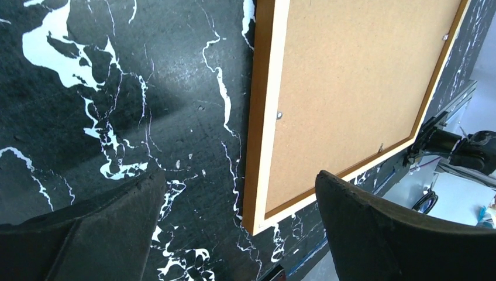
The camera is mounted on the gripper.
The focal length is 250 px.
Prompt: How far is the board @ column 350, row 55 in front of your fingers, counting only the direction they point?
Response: Close to 16.6cm.

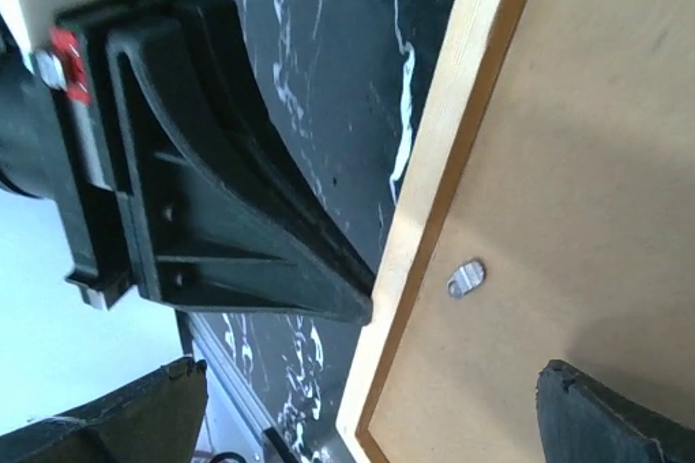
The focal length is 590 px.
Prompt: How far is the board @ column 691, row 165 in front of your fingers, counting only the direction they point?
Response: Close to 1.0cm.

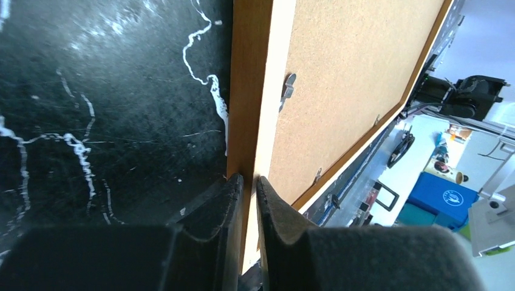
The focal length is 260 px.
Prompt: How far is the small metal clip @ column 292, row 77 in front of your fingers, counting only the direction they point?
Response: Close to 4.6cm.

